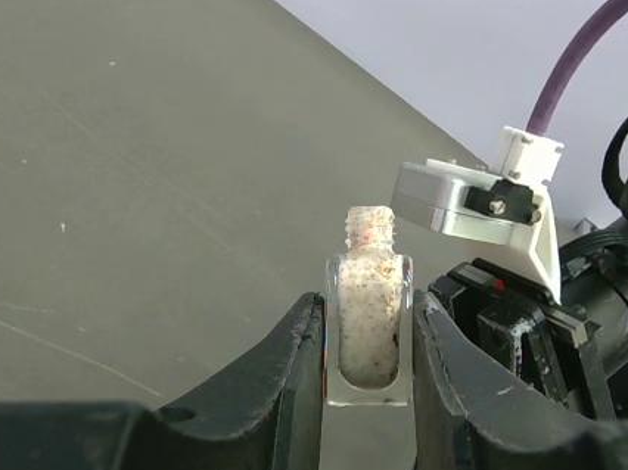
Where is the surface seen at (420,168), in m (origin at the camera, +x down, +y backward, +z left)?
(-0.027, -0.231, -0.044)

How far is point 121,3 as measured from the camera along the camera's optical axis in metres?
0.554

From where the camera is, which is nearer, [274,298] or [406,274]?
[406,274]

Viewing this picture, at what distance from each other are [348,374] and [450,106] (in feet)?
2.145

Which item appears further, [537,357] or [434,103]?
[434,103]

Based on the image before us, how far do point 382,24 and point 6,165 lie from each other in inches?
19.73

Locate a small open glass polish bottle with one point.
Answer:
(370, 299)

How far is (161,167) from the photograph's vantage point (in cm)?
42.7

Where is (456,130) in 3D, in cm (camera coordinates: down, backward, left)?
(-13.6, -73.8, -18.6)

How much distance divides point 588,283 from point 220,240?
0.794 ft

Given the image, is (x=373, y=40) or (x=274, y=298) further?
(x=373, y=40)

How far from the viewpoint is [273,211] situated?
452 mm

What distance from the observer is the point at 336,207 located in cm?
49.8

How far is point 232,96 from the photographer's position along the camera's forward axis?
21.12 inches

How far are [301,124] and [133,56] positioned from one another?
0.525ft

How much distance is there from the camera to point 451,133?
29.31 inches

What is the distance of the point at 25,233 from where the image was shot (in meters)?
0.337

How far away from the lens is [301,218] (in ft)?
1.518
